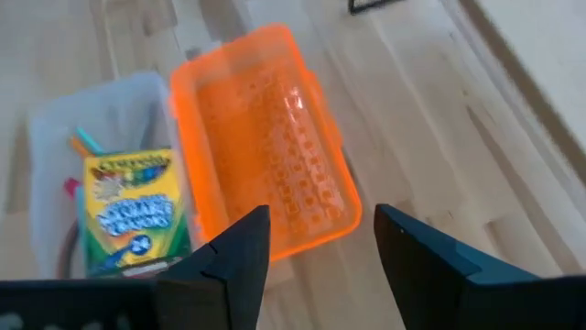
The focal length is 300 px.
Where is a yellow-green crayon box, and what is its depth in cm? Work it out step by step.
Position in the image: (135, 230)
Opposite edges: (83, 219), (184, 208)
Apparent size = √((184 − 83)² + (219 − 208)²) = 102 px
Actual size ≈ 7.8 cm
Depth = focal length × actual size / apparent size = 300 × 7.8 / 102 = 22.9 cm
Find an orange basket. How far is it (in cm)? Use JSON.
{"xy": [261, 137], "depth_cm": 31.3}
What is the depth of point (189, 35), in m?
0.363
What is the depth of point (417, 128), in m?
0.308
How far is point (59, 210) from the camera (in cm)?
29.8
